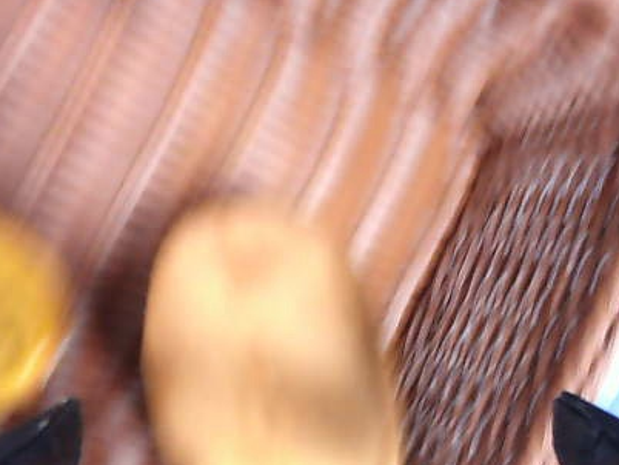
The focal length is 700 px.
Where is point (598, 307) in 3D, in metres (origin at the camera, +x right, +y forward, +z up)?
(0.087, 0.208, -0.022)

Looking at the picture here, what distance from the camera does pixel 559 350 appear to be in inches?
8.37

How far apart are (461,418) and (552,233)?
0.07 metres

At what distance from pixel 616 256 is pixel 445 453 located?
0.270 ft

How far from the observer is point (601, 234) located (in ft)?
0.70

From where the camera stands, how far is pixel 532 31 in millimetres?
219

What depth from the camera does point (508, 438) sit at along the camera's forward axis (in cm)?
21.1

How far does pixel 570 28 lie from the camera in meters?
0.21

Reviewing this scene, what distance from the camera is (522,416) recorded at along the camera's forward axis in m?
0.21

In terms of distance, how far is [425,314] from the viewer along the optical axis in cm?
24.7

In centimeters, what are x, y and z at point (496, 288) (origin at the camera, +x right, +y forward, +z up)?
(6.3, 23.2, -1.9)

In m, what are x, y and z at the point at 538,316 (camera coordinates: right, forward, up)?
(0.073, 0.221, -0.027)

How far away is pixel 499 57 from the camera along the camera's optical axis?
23.0 centimetres

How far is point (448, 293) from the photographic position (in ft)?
0.80
